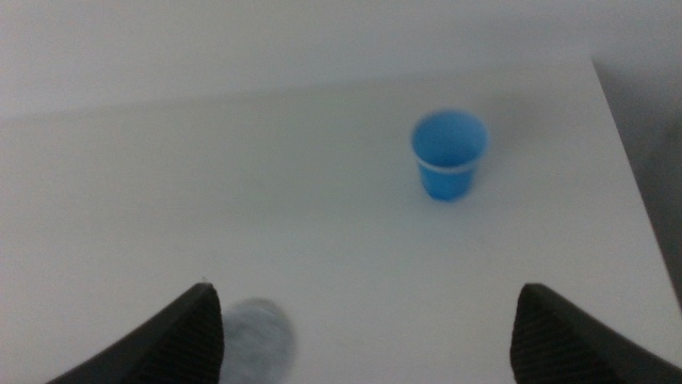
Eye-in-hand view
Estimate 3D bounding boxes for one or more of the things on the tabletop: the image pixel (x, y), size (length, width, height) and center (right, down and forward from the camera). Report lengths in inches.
1. blue plastic cup: [449, 145], [2.6, 2.5, 3.1], [4.1, -1.0, 18.4] in

